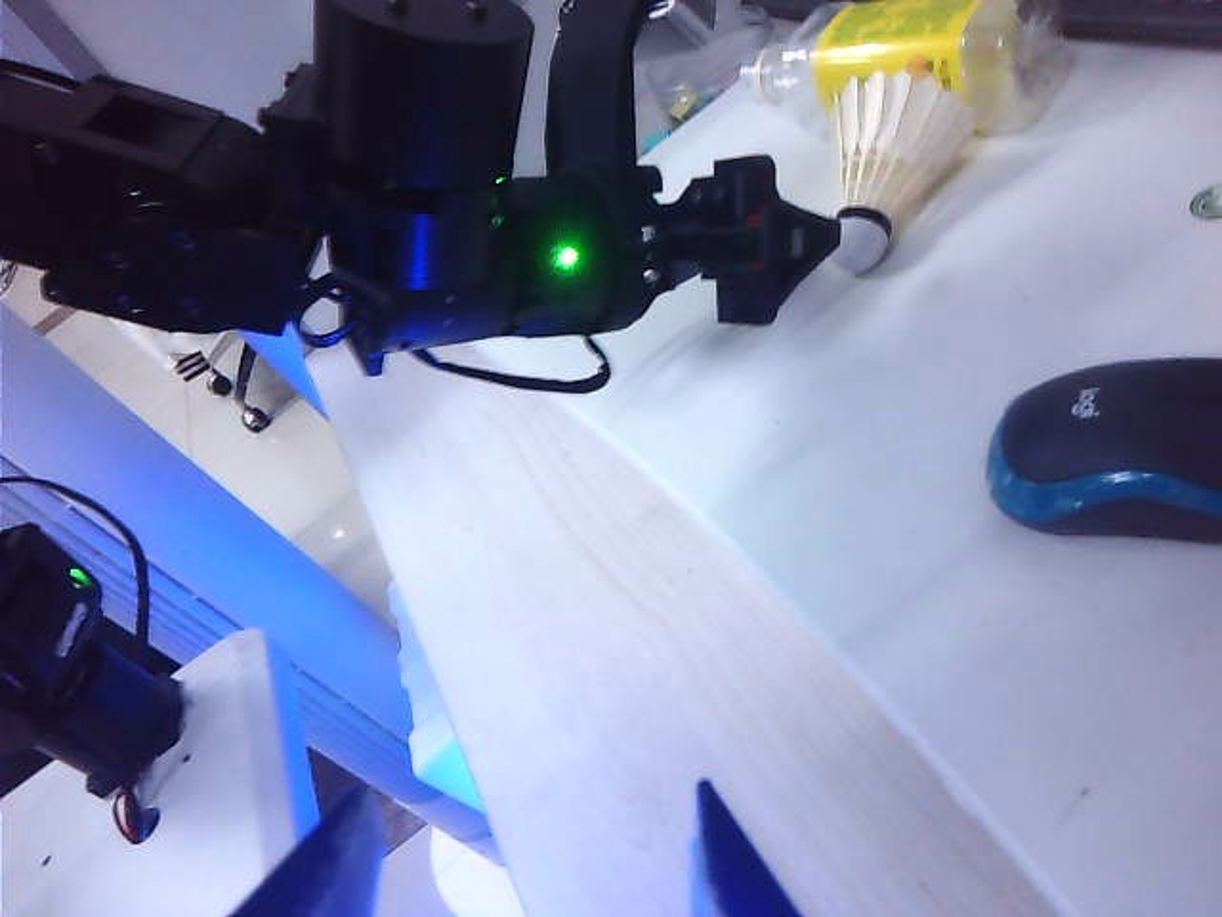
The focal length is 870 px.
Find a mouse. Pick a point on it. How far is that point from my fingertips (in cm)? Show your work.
Where the fingertips would meet: at (541, 793), depth ≈ 9.6 cm
Mouse: at (1110, 449), depth ≈ 25.3 cm
Ahead = object depth − fingertip depth = 25.3 − 9.6 = 15.7 cm
Right of the fingertips ≈ 15.0 cm
Down from the fingertips ≈ -3.9 cm
Distance = √(ahead² + right² + down²) = √(15.7² + 15.0² + (-3.9)²) = 22.1 cm
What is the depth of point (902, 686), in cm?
27.1
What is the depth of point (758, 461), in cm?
36.4
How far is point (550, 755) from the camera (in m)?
0.39
